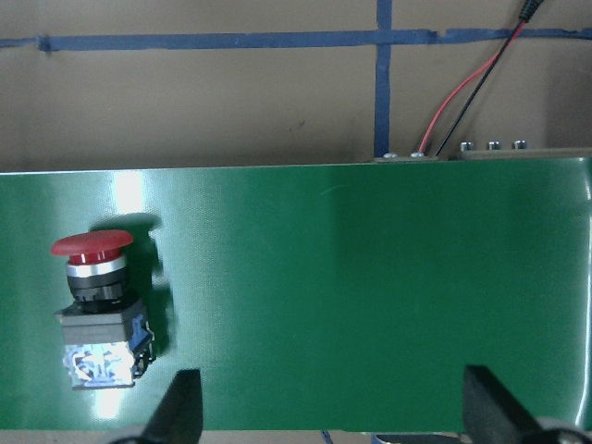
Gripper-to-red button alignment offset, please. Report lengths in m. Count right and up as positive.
-0.117, 0.038
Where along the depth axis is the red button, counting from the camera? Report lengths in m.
0.221
